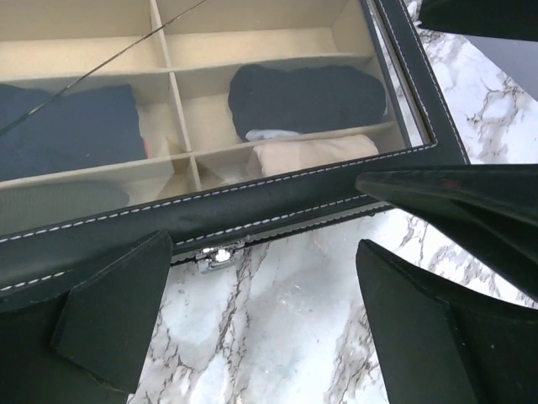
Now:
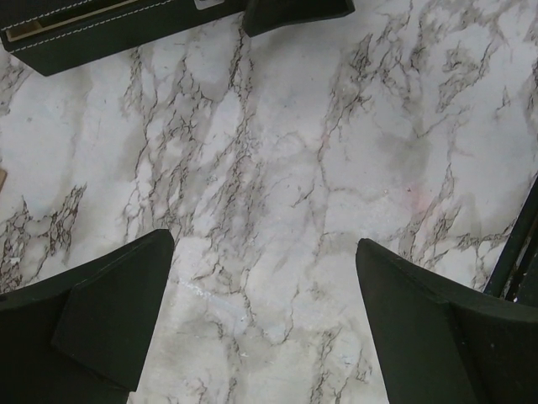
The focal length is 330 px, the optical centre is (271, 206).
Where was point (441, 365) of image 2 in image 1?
on the gripper
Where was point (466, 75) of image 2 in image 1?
hidden
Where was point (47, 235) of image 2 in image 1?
out of view
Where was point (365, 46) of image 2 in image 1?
hidden
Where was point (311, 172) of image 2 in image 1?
out of view
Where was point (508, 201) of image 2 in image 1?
out of view
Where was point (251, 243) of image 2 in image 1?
out of view
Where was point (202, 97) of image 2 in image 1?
[179, 364]
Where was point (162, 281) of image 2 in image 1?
on the gripper
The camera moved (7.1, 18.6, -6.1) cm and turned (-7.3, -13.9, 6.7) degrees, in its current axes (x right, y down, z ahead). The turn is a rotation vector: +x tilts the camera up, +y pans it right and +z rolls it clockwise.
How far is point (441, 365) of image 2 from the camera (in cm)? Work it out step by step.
Same point in image 1: it moves with the camera, so can't triangulate
Depth by eye ≈ 7.2 cm
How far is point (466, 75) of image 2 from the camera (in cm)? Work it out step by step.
Same point in image 1: hidden, so can't triangulate
Depth by eye ≈ 31.9 cm
